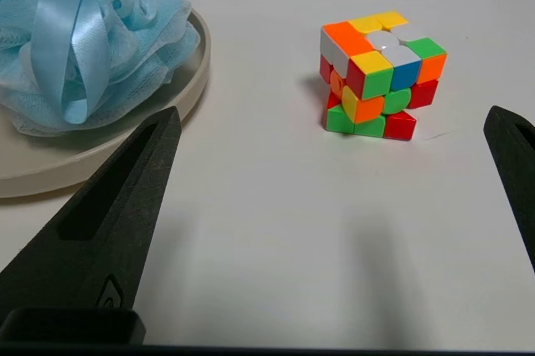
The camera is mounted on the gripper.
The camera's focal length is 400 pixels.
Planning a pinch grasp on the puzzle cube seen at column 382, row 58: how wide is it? Just about 3in.
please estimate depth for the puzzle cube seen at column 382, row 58 Approximately 9in.
